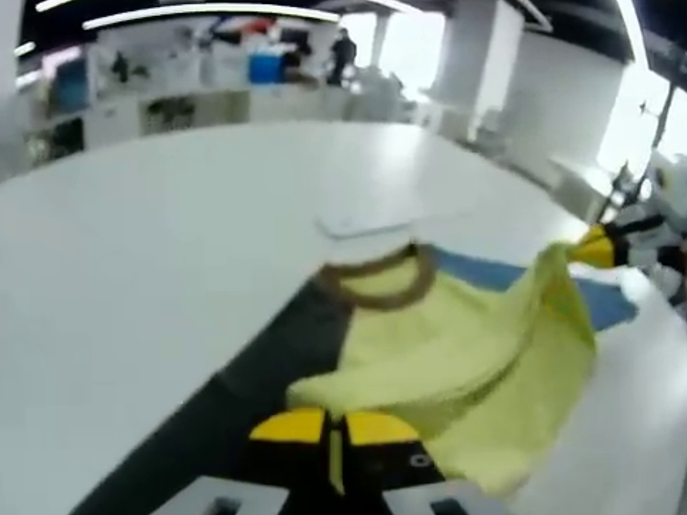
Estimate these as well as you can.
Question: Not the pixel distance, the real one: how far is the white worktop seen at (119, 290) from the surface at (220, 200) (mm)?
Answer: About 201 millimetres.

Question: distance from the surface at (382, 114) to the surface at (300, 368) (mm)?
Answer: roughly 2346 millimetres

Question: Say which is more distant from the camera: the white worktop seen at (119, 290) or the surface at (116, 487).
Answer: The white worktop seen at (119, 290) sits farther back.

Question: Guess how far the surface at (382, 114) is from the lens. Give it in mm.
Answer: It's roughly 2193 millimetres from the lens.

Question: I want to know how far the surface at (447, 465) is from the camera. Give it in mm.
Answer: About 146 millimetres from the camera.

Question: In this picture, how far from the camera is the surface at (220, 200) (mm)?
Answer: 396 millimetres, roughly.

